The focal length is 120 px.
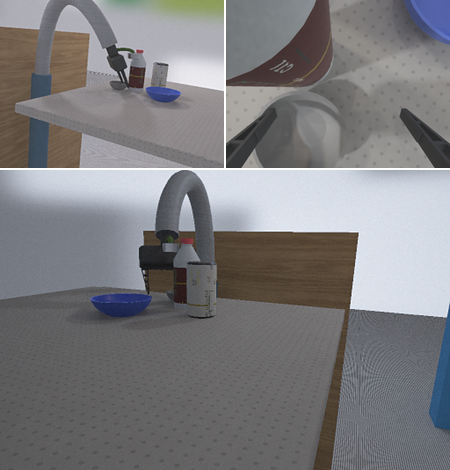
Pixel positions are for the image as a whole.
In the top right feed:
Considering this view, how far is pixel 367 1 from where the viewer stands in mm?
138

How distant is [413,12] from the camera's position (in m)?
0.104

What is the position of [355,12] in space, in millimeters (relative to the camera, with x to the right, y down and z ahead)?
(20, -81, 137)

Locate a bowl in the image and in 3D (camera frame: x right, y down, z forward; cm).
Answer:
(302,133), at (-3.7, 5.2, 12.8)

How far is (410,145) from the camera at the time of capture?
134mm

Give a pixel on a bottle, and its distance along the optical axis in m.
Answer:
(277, 42), 0.028 m

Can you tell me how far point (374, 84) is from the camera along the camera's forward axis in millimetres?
135

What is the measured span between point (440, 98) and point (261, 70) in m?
0.171

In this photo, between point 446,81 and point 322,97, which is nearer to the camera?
point 322,97

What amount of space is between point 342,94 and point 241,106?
0.358ft

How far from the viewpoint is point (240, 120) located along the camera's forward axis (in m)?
0.131

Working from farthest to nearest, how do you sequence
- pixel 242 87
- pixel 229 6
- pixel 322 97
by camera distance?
pixel 242 87, pixel 322 97, pixel 229 6

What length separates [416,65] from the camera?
0.448 feet

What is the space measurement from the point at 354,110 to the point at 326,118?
3.2cm

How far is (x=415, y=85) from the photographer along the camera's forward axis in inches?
5.35

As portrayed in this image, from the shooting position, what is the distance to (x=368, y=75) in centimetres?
13.5

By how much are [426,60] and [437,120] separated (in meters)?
0.068

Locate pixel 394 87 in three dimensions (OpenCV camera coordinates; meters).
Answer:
(0.063, 0.004, 0.135)

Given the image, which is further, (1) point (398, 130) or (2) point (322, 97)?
(1) point (398, 130)
